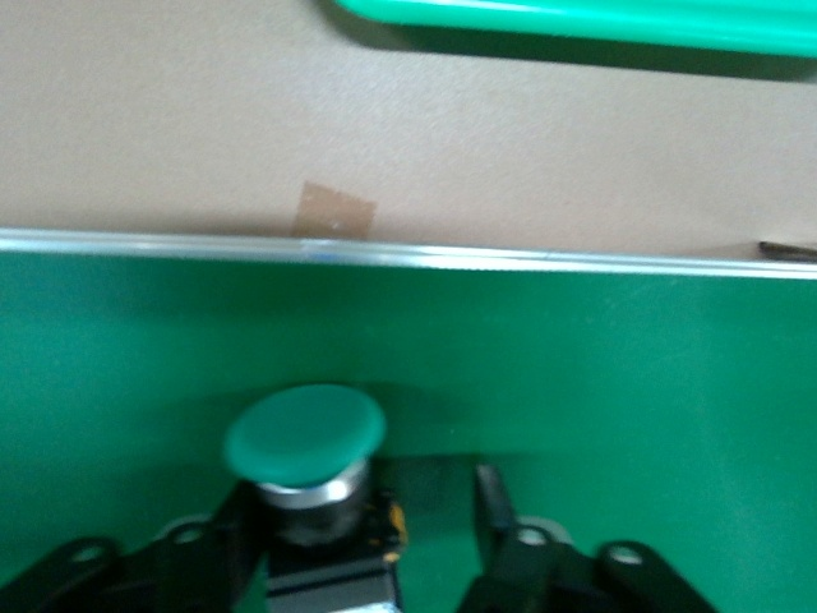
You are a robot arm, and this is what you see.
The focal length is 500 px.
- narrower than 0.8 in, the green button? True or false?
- False.
